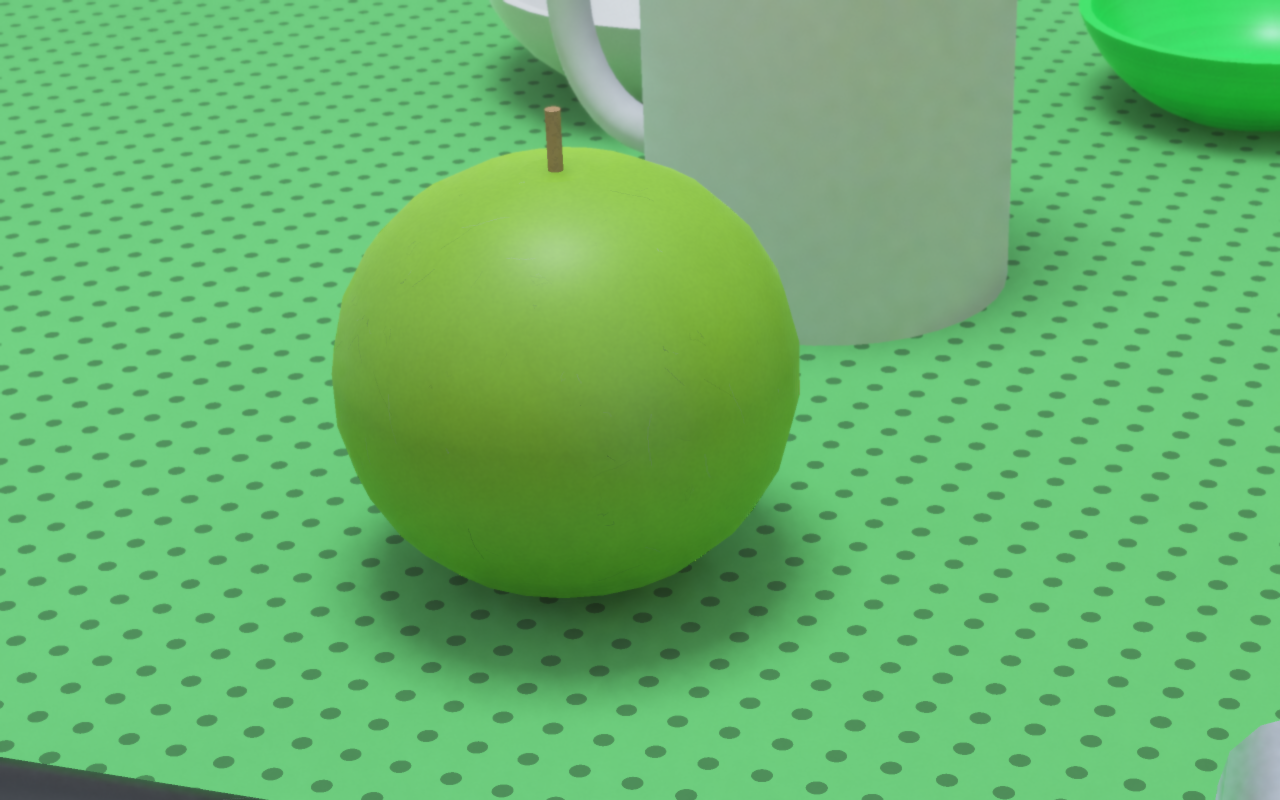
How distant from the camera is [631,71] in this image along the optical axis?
0.583 meters

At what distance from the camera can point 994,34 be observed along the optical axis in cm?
46.7

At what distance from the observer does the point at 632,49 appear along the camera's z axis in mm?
575

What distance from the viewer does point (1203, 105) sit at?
1.865 ft

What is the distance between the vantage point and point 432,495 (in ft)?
1.194

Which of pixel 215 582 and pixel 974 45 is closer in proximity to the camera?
pixel 215 582

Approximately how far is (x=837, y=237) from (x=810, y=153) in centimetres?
1.9

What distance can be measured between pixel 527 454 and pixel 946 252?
0.496 feet

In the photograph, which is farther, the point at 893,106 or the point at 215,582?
the point at 893,106

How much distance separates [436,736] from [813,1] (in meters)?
0.168

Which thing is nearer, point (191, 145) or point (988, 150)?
point (988, 150)

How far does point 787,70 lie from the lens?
1.493ft

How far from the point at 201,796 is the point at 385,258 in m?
0.101

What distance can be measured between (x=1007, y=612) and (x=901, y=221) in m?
0.110

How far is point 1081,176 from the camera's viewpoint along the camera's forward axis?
55.9 centimetres

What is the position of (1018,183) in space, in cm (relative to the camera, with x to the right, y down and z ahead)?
(9.0, -5.1, 55.7)

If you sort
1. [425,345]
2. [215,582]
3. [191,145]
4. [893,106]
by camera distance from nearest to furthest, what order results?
[425,345] < [215,582] < [893,106] < [191,145]

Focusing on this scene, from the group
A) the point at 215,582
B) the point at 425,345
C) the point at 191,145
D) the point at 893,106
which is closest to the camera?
the point at 425,345

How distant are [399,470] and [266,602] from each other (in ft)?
0.150

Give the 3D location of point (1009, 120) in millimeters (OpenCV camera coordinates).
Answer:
(76, -58, 485)

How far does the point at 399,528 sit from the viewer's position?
1.253 ft

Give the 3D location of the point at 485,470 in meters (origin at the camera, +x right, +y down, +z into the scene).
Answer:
(-0.023, 0.011, 0.357)

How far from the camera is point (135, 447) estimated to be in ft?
1.476
